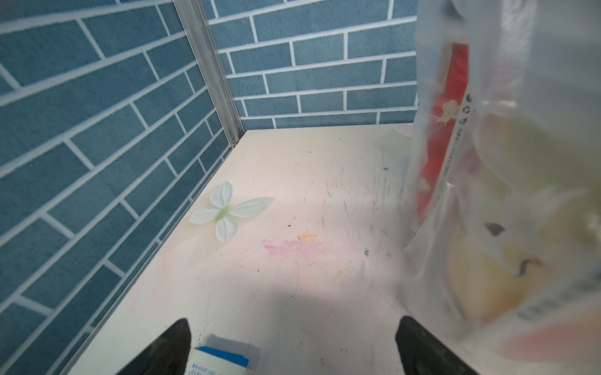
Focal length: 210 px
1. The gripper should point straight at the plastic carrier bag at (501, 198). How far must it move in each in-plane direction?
Right: 82 millimeters; up: 52 millimeters.
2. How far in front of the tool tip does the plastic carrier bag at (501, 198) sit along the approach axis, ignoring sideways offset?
12 millimeters.
